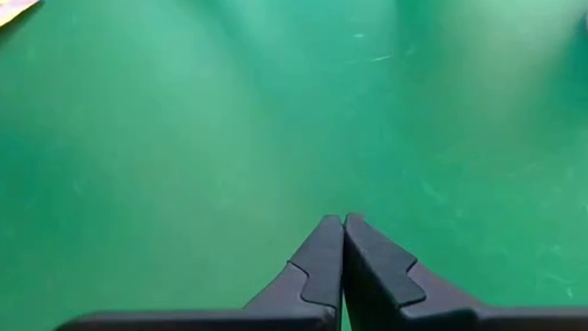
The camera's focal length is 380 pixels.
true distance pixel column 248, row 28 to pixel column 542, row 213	28.2 cm
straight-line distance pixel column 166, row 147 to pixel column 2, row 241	13.4 cm
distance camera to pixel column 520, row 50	30.2 cm
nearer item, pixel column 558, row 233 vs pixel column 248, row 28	pixel column 558, row 233
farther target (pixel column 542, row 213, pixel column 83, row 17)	pixel column 83, row 17
